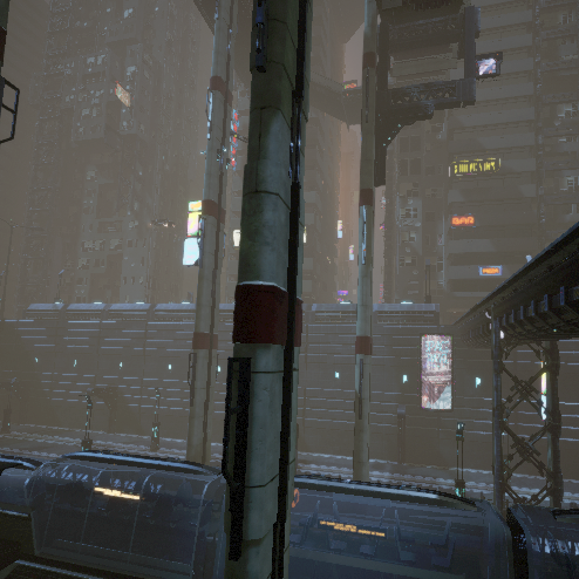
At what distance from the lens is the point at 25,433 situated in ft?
129

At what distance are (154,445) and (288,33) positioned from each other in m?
33.7

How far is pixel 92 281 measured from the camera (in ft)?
209

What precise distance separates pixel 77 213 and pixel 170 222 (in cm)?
2446

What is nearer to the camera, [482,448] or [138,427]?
[482,448]

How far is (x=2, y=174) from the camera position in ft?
258

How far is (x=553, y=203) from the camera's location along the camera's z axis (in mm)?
40776

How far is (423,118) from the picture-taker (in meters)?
24.3

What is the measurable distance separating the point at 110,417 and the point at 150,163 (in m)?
41.1

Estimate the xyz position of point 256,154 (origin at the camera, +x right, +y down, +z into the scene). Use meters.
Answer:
(-0.62, -2.61, 7.63)

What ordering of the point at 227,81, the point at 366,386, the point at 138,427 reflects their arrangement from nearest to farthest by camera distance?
the point at 366,386
the point at 227,81
the point at 138,427

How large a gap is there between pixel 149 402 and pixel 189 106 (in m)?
56.7

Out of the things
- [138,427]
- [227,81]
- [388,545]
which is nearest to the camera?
[388,545]

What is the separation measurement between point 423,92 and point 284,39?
20.5 metres

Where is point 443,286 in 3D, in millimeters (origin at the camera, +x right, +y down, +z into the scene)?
(18625, -241, 44155)

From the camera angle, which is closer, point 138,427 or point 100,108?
point 138,427

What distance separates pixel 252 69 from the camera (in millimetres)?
8129

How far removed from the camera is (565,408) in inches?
1103

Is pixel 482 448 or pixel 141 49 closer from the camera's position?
pixel 482 448

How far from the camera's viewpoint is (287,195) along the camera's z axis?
7996 millimetres

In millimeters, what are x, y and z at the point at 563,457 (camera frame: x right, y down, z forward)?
(21840, 13416, 27603)

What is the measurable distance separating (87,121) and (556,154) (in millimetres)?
68038

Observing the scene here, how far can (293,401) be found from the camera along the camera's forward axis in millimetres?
8176
